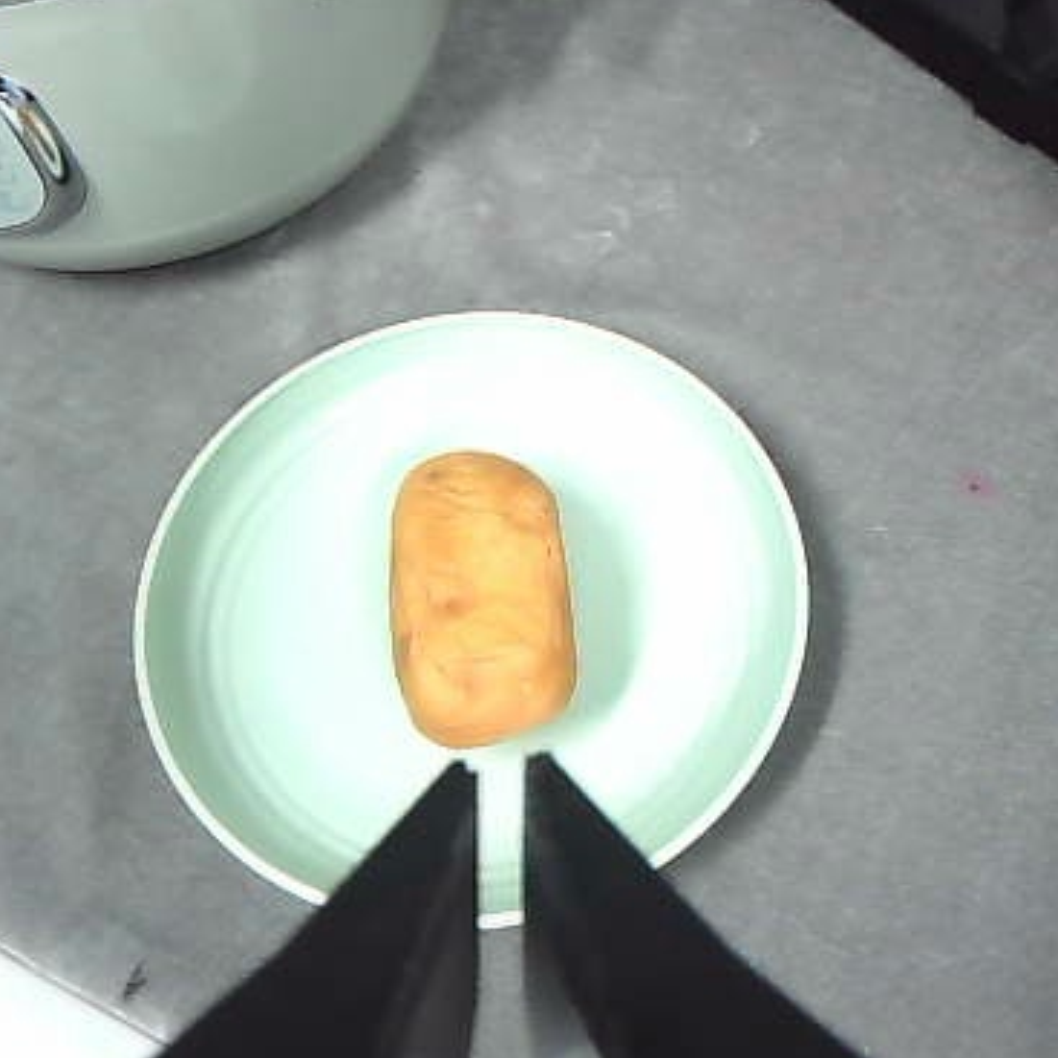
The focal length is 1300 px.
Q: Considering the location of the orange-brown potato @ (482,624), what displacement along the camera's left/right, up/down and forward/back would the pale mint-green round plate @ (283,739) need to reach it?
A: 6.0 centimetres right; 3.8 centimetres up; 4.2 centimetres back
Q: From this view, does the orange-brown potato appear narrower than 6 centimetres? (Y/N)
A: Y
